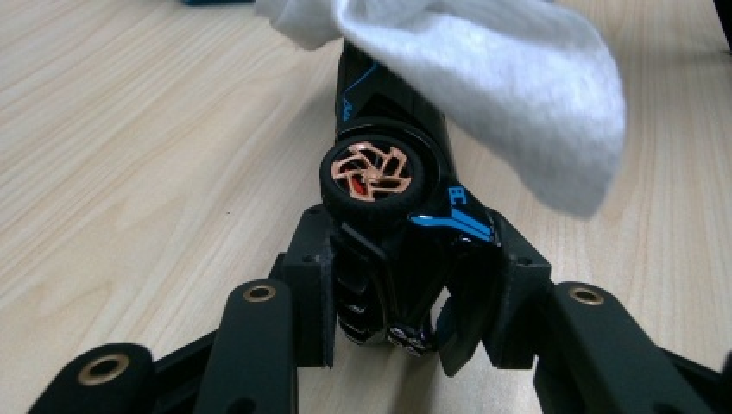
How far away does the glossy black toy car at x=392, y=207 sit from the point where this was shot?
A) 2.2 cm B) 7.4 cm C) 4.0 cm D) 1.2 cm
B

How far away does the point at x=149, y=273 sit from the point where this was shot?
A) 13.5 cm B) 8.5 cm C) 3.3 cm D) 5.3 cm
A

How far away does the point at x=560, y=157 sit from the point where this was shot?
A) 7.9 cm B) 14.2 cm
A

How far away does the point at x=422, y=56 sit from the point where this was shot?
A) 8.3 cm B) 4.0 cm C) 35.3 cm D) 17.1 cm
A

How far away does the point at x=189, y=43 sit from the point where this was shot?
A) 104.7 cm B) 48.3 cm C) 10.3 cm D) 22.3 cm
D

